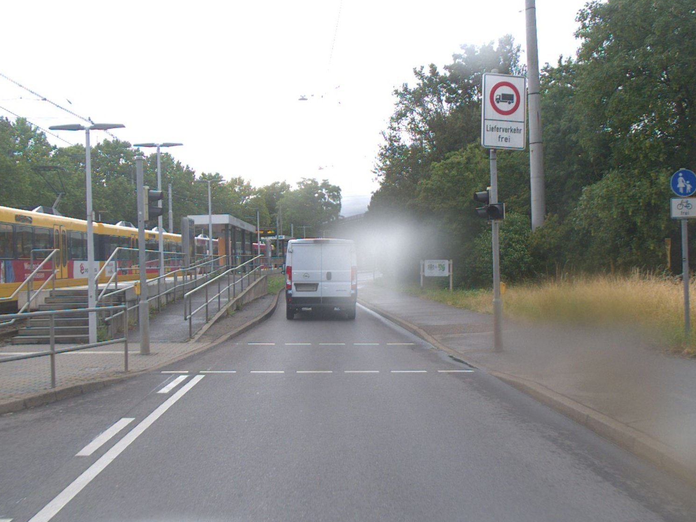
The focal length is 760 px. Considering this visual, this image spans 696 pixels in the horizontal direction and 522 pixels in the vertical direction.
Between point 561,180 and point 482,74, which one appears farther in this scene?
point 561,180

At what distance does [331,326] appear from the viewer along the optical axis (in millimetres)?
18458

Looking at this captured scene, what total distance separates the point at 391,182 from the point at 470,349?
31.0m

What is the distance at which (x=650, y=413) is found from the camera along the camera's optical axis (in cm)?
704

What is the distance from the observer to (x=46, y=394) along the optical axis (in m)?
8.24

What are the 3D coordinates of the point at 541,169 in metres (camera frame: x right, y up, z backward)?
(7.58, 3.39, -29.75)

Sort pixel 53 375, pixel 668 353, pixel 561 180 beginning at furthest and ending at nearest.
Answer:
pixel 561 180
pixel 668 353
pixel 53 375

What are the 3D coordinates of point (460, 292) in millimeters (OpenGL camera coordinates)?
(4014, -1058, -27042)

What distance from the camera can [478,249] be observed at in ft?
104

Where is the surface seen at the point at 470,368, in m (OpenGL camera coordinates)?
(1.78, -1.48, -11.01)

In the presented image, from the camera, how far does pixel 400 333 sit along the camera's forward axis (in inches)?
654

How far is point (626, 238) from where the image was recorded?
2592cm

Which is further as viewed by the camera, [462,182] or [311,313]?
[462,182]

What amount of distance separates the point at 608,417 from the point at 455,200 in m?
26.1

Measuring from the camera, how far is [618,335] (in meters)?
13.3

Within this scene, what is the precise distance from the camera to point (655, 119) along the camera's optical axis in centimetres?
2396

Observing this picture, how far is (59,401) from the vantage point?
8249 millimetres

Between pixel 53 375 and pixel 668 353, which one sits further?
pixel 668 353

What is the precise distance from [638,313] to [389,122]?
32.1 meters

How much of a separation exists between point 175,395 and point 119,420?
1560 mm

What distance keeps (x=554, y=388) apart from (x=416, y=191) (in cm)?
2885

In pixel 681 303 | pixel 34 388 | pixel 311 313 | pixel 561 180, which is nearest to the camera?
pixel 34 388

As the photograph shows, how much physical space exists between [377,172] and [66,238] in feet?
60.7
